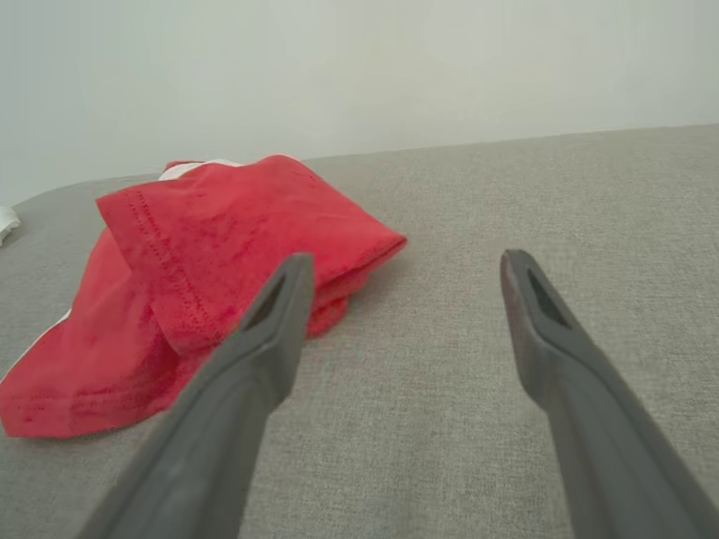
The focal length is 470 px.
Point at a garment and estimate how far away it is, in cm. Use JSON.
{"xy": [193, 276], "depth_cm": 21.2}
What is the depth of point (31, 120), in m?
0.74
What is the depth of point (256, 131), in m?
0.68
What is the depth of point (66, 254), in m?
0.37
